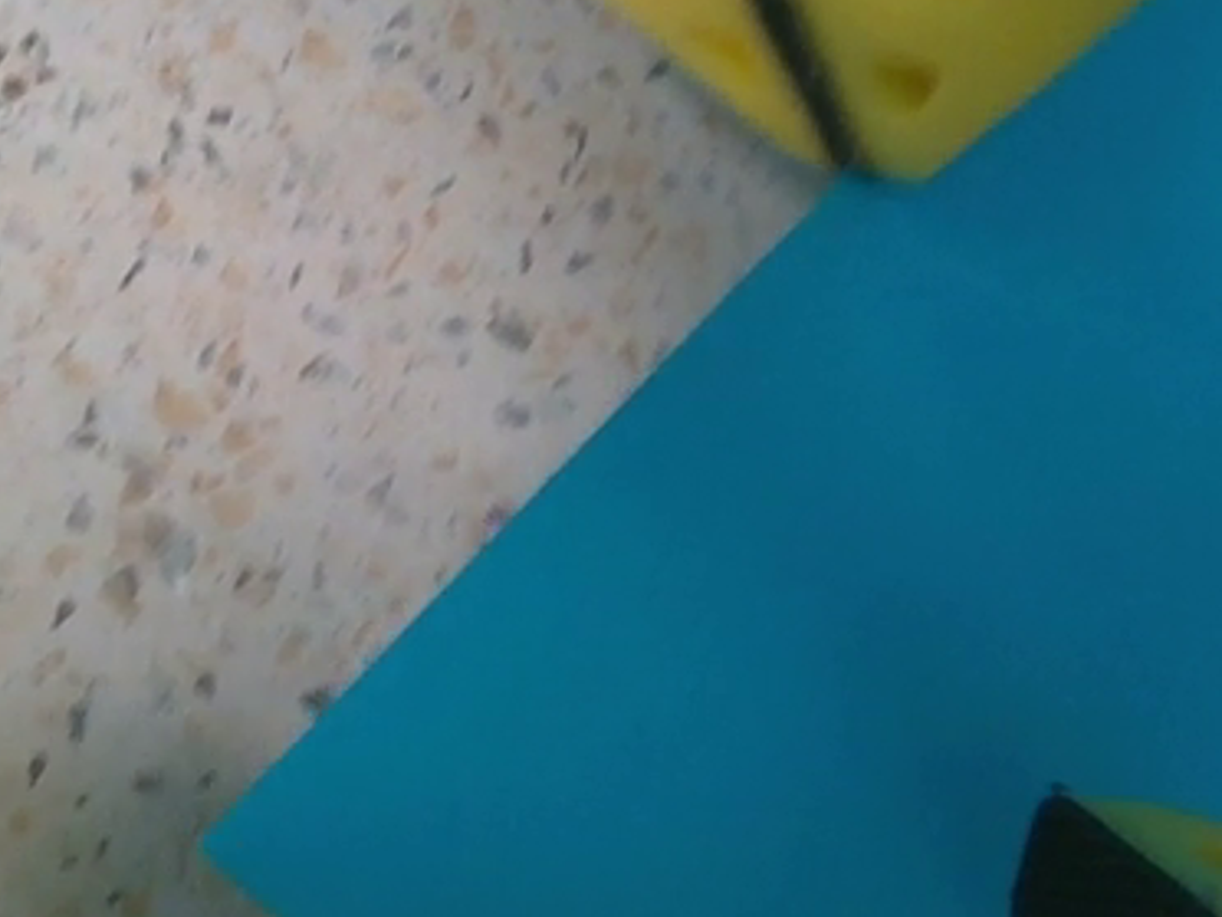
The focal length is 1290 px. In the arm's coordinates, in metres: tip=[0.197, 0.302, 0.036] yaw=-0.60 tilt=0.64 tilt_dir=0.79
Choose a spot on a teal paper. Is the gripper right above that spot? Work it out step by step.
Teal paper: pixel (1088, 465)
Where the gripper would land: (456, 808)
Gap right in the image ≈ 0.065 m
Gap up in the image ≈ 0.032 m
Image right, in the arm's axes = (cos(yaw), sin(yaw)) = (cos(-0.60), sin(-0.60)) = (0.825, -0.565)
Image up, in the arm's axes = (-sin(yaw), cos(yaw)) = (0.565, 0.825)
Move = gap right * image right + gap up * image up = 0.065 * (0.825, -0.565) + 0.032 * (0.565, 0.825) = (0.072, -0.010) m
Target = tip + move = (0.197, 0.302) + (0.072, -0.010) = (0.269, 0.292) m
Distance to move = sqrt(0.072^2 + (-0.010)^2) = 0.073 m
Lined up (within 0.02 m)? 0.073 >= 0.02, so no
